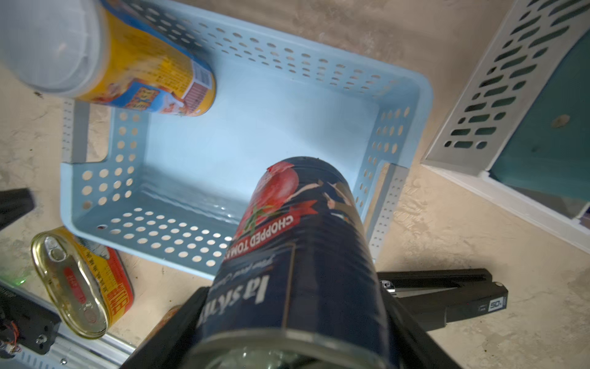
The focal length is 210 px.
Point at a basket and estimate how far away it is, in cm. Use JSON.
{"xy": [308, 99], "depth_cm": 24.6}
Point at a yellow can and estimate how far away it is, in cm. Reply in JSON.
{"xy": [80, 271], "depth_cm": 26.6}
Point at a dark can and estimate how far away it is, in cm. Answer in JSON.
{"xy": [293, 309], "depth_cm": 5.4}
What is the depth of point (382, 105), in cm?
23.6
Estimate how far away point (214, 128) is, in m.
0.260
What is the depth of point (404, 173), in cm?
17.7
